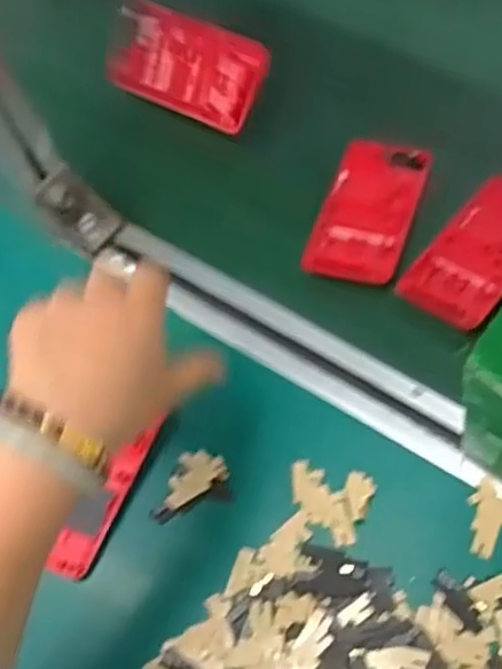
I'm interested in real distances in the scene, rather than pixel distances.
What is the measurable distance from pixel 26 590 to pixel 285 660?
0.139m

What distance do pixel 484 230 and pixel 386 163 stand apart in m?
0.088

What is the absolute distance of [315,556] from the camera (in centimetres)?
41.7

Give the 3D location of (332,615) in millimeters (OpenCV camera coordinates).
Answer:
(44, 156, 394)

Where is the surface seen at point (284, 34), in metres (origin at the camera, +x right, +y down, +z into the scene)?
(0.039, -0.249, 0.736)

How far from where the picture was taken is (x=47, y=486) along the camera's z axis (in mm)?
337

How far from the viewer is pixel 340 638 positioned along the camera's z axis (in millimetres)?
385

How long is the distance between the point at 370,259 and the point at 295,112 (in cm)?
26.7

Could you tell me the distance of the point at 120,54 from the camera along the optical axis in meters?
0.648

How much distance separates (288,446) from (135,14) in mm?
356

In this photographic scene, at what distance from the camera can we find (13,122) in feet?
1.772

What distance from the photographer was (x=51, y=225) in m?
0.583

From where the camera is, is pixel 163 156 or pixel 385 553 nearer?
pixel 385 553

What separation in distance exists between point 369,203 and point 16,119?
22.5cm

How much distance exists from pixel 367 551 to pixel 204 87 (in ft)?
1.227

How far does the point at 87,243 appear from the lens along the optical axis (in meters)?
0.582

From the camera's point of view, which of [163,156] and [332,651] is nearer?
[332,651]

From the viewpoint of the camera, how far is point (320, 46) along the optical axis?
0.733 m

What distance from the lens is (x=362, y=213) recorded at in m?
0.546

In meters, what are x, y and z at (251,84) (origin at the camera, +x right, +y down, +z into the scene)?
(0.008, -0.169, 0.597)
